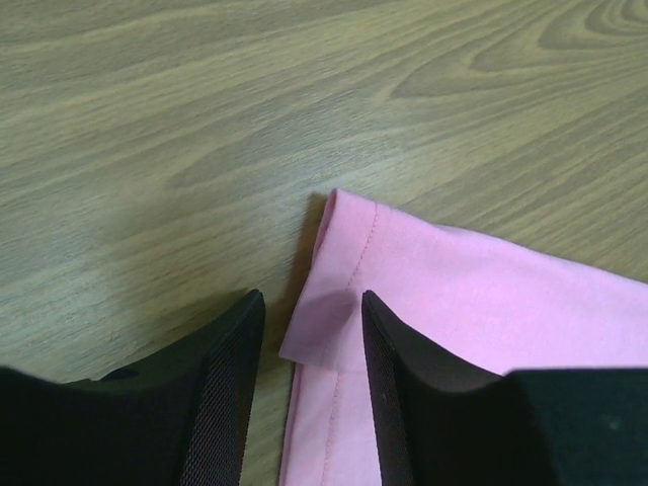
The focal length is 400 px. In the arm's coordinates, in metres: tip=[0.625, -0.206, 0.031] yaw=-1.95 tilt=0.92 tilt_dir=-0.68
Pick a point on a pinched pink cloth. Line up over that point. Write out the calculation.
Pinched pink cloth: pixel (502, 304)
Where the gripper would land: (301, 288)
Offset right in the image ≈ 0.108 m
Offset up in the image ≈ -0.015 m
Image right, in the arm's axes = (cos(yaw), sin(yaw)) = (cos(-1.95), sin(-1.95)) = (-0.370, -0.929)
Image up, in the arm's axes = (-sin(yaw), cos(yaw)) = (0.929, -0.370)
Move = offset right × image right + offset up × image up = 0.108 × (-0.370, -0.929) + (-0.015) × (0.929, -0.370) = (-0.054, -0.095) m
Goal = tip + move = (0.625, -0.206) + (-0.054, -0.095) = (0.571, -0.301) m
Distance to move = √((-0.054)² + (-0.095)²) = 0.109 m
Already lined up (within 0.02 m)? 0.109 ≥ 0.02, so no
